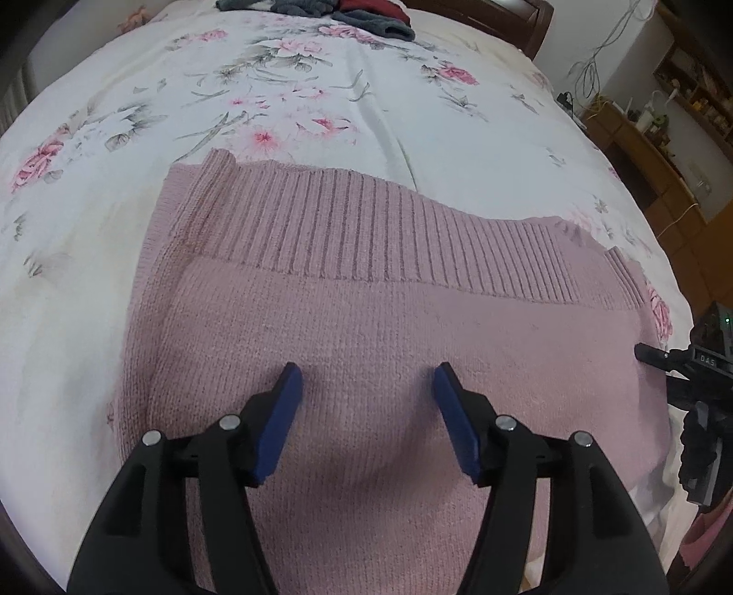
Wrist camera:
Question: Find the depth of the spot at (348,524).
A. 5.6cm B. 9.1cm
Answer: B.

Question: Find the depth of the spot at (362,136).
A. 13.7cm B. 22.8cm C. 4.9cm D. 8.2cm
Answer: B.

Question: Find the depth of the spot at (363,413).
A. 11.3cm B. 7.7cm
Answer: A.

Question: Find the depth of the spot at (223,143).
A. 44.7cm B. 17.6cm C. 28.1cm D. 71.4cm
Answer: B.

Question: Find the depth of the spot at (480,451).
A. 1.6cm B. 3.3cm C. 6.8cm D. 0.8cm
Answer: C.

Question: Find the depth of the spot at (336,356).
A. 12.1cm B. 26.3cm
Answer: A.

